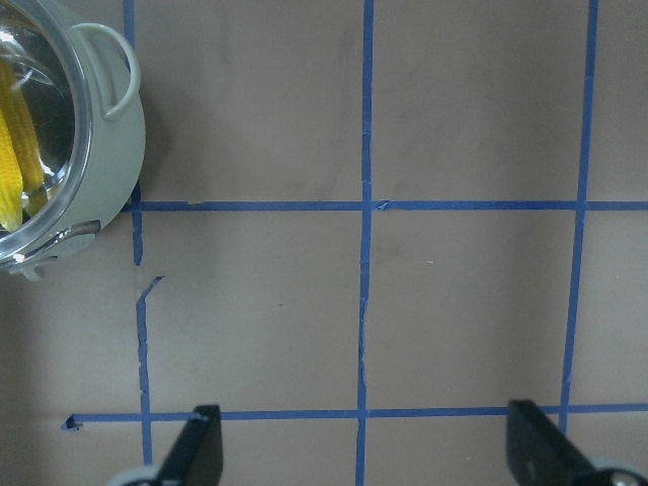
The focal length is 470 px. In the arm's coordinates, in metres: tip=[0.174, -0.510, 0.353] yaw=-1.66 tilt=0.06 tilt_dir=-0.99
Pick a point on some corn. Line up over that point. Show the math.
Corn: pixel (14, 106)
Spot straight below the gripper: (325, 276)
Offset right in the image ≈ -0.279 m
Offset up in the image ≈ 0.171 m
Image right, in the arm's axes = (cos(yaw), sin(yaw)) = (cos(-1.66), sin(-1.66)) = (-0.089, -0.996)
Image up, in the arm's axes = (-sin(yaw), cos(yaw)) = (0.996, -0.089)
Move = offset right × image right + offset up × image up = -0.279 × (-0.089, -0.996) + 0.171 × (0.996, -0.089) = (0.195, 0.263) m
New position = tip + move = (0.174, -0.510) + (0.195, 0.263) = (0.369, -0.247) m
Distance to move = √(0.195² + 0.263²) = 0.327 m
Already lined up (within 0.02 m)? 0.327 ≥ 0.02, so no
